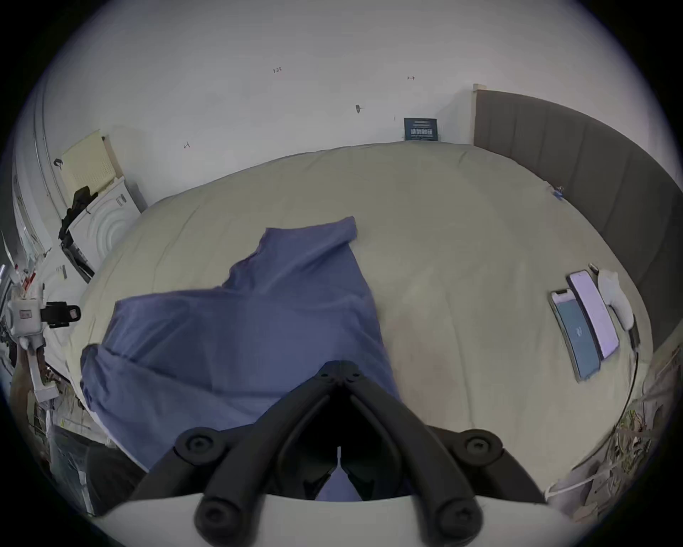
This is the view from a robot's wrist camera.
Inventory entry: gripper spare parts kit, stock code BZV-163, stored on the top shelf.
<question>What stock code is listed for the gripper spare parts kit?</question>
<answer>BZV-163</answer>
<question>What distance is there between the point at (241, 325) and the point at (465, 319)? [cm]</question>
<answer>Approximately 27.0 cm.</answer>
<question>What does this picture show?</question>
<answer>A black gripper is held over a bed with a pale cover, on which lie a rumpled blue cloth and two phones, with a white wall behind.</answer>
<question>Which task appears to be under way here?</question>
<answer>Handling or folding a cloth</answer>
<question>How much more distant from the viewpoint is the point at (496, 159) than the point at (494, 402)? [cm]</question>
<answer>The gap is 36.6 cm.</answer>
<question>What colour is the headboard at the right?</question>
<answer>The headboard is grey.</answer>
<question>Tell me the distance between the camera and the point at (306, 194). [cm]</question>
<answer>About 47.3 cm.</answer>
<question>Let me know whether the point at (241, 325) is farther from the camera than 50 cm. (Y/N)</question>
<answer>N</answer>
